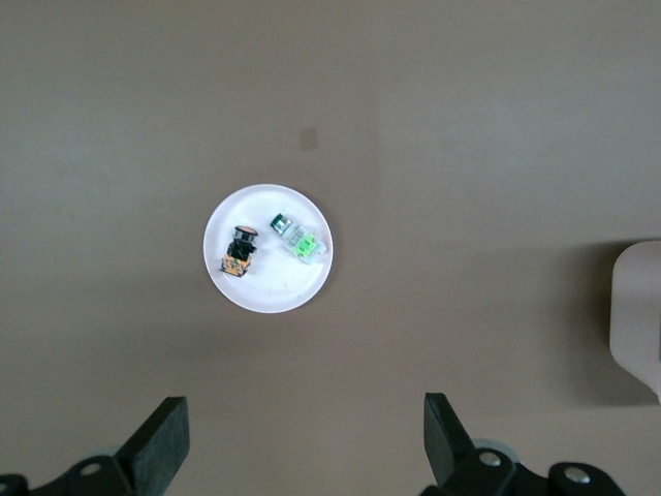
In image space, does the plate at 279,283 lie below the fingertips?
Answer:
no
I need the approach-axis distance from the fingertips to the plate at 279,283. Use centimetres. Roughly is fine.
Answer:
43 cm
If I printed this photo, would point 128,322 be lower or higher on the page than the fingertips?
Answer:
higher
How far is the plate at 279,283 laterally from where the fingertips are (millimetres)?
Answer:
71 mm to the left
